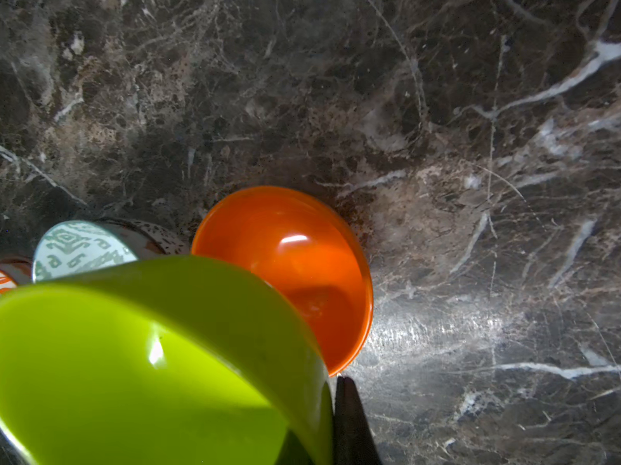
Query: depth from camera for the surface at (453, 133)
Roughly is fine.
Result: The surface at (453, 133) lies at roughly 155 mm from the camera.
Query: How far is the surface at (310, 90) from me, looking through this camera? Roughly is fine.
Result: From where the picture was taken, the surface at (310, 90) is about 176 mm away.
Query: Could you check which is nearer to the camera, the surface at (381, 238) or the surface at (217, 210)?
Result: The surface at (381, 238) and the surface at (217, 210) differ in depth, and the closer of them is the surface at (217, 210).
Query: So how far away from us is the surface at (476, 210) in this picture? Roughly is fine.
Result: The surface at (476, 210) is at a depth of 159 mm.
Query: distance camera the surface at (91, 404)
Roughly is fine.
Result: From the lens, the surface at (91, 404) is about 103 mm away.
